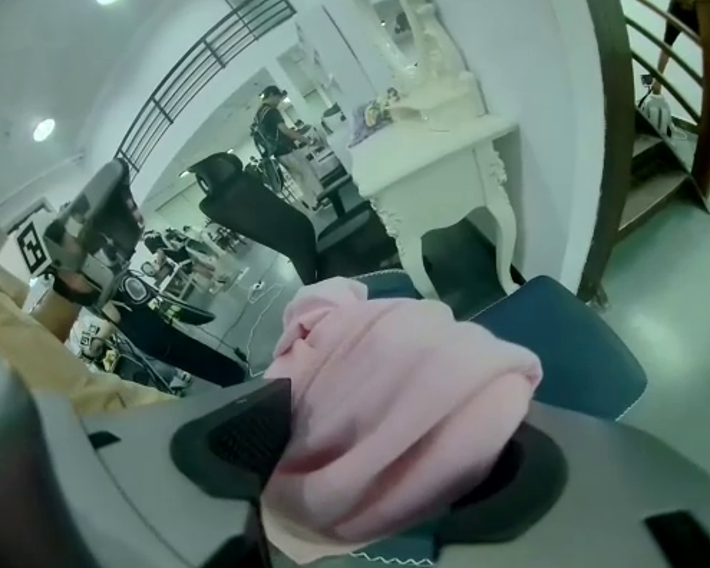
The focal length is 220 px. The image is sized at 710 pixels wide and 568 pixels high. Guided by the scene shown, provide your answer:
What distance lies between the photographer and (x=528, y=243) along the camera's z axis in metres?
0.64

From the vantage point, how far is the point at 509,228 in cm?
62.5

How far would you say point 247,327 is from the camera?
229.5 cm

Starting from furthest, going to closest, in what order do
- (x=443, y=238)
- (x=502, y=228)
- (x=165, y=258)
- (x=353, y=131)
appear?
1. (x=165, y=258)
2. (x=443, y=238)
3. (x=353, y=131)
4. (x=502, y=228)

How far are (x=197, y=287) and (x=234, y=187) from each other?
345.9 centimetres

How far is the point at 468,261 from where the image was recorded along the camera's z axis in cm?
107.6

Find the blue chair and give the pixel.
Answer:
(577, 350)

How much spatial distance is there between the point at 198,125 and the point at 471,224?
541.5 centimetres

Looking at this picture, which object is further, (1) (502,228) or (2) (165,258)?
(2) (165,258)

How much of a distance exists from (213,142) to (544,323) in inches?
278.14

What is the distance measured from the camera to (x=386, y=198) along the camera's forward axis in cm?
57.0

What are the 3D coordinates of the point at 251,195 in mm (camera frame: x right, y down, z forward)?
(-479, -403, 908)

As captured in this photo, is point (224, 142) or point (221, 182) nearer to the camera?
point (221, 182)

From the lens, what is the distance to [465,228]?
120.8cm

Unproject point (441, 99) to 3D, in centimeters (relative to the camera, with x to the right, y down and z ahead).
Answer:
(25.3, -55.0, 49.7)

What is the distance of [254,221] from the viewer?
856 millimetres

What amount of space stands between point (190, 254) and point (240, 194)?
316.7 centimetres

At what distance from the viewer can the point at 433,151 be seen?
490 millimetres

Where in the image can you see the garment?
(402, 383)
